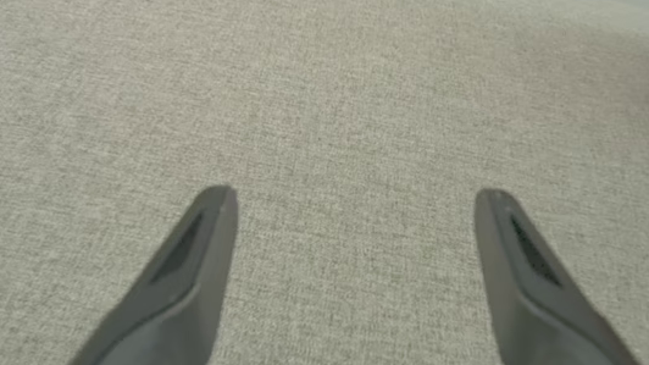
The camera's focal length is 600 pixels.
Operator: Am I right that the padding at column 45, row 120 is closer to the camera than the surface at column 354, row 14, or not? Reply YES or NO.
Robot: YES
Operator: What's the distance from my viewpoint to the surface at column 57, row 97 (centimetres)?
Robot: I'd say 22.7 cm.
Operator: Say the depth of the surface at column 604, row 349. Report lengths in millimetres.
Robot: Approximately 72 mm.
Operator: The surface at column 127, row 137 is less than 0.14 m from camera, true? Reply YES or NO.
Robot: NO
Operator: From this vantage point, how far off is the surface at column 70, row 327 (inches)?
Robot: It's roughly 6.5 in from the lens.
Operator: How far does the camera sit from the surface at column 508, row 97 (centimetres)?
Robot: Its depth is about 27.1 cm.
